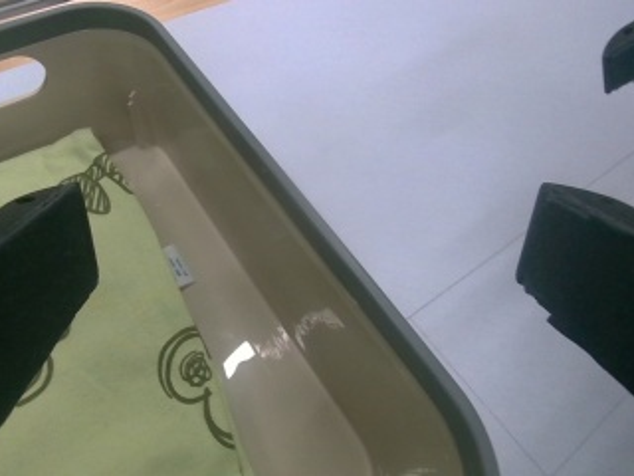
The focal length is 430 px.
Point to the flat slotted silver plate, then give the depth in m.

Not in the image.

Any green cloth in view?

Yes.

